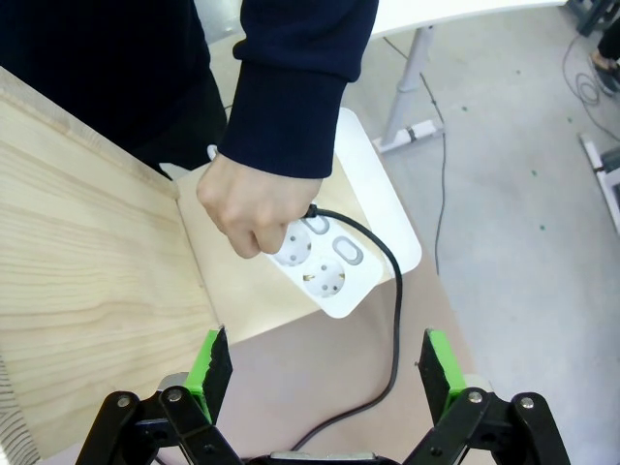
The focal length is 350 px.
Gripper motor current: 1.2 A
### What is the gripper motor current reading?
The gripper motor current is 1.2 A.

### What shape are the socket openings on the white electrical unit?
Round

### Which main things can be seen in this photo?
A person's hand, a white power strip, a black cable, pale wooden boards, a table leg and the gripper's black and green jaws are in view.

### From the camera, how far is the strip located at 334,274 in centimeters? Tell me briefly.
31.7 cm from the camera.

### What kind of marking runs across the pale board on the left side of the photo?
Wood grain

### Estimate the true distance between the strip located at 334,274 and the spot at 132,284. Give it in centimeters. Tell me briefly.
Roughly 17.4 cm.

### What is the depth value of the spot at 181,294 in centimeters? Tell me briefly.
About 29.7 cm from the camera.

